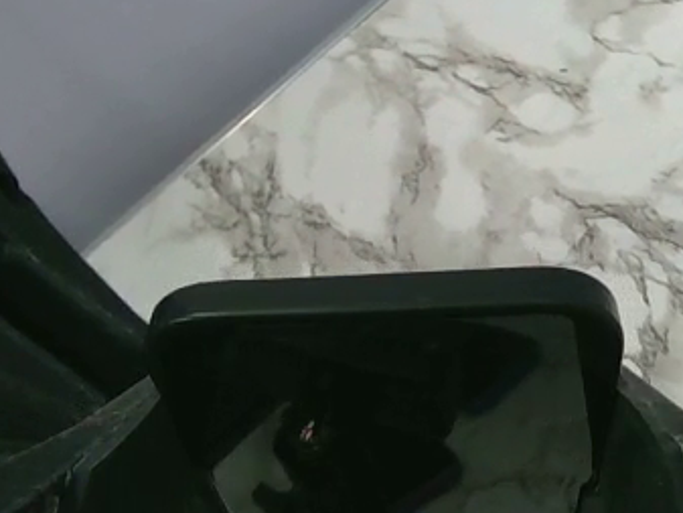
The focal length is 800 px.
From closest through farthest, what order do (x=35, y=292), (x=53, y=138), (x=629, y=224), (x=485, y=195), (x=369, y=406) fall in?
(x=369, y=406)
(x=35, y=292)
(x=629, y=224)
(x=485, y=195)
(x=53, y=138)

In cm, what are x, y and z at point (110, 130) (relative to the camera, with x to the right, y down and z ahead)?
(-15.1, -8.3, 55.0)

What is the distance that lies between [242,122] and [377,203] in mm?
129

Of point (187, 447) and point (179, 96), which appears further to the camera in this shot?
point (179, 96)

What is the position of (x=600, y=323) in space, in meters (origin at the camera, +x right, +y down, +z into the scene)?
(0.037, 0.009, 0.109)

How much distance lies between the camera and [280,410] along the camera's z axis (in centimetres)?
12.6

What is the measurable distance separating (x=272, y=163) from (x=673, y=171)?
24.7 cm

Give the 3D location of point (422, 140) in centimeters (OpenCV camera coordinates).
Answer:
(5.0, -6.9, 47.9)

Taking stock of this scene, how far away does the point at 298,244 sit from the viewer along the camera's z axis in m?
0.480

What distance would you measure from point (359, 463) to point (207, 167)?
42.7cm

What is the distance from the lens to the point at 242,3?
544mm

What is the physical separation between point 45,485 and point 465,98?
420mm

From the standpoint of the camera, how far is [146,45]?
527mm

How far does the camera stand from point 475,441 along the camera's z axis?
0.127 m

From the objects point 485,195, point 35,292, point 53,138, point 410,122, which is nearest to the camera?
point 35,292

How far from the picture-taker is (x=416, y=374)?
0.118 metres

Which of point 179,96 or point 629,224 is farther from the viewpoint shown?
point 179,96

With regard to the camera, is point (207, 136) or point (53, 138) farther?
point (207, 136)

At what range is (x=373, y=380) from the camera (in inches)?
4.71

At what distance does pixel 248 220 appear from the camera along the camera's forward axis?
1.655ft

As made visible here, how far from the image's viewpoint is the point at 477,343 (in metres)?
0.113

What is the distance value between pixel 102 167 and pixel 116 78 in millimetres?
65

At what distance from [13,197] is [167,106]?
0.393 m
